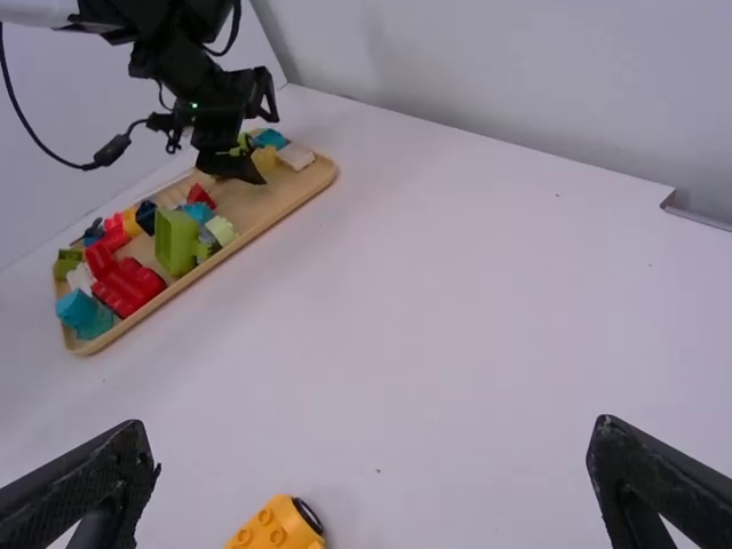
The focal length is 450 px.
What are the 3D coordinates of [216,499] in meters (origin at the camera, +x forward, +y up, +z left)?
(0.319, -0.157, 0.108)

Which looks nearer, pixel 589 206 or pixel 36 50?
pixel 589 206

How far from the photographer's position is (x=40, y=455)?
1.326 ft

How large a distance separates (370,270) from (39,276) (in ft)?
1.74

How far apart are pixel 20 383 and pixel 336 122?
525 mm

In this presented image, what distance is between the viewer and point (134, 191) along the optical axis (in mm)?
749

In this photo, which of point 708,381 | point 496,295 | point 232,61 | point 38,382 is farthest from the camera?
point 232,61

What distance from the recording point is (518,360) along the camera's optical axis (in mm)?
317

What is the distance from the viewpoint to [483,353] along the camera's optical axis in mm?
330

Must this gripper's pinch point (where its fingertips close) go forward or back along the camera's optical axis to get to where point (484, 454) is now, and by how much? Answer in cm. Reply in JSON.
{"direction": "forward", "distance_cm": 18.6}

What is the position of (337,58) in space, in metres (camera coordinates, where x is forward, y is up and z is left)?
(0.719, 0.356, 0.048)

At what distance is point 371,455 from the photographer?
0.30 metres

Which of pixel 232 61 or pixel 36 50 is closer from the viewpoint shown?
pixel 36 50

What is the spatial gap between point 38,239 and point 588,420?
0.80 m

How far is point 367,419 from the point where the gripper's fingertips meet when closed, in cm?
23.8

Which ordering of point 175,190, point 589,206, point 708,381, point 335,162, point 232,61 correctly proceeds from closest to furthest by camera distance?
point 708,381
point 589,206
point 335,162
point 175,190
point 232,61

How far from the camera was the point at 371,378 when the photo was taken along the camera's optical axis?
348 mm

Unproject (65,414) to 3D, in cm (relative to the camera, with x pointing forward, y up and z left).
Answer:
(43.2, -13.1, 29.3)

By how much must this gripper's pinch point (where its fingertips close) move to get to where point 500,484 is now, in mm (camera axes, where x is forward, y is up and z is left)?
(171, -87, -78)

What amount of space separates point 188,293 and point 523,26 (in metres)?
0.44

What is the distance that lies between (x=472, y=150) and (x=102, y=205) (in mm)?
609

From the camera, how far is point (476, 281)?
0.38 m

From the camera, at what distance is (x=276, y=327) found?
16.47 inches

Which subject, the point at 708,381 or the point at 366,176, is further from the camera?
the point at 366,176

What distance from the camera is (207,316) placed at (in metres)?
0.46

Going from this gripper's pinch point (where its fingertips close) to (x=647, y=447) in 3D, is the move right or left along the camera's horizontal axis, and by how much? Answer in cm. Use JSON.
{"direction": "right", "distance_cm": 4.7}

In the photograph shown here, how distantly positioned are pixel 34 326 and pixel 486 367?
1.833ft
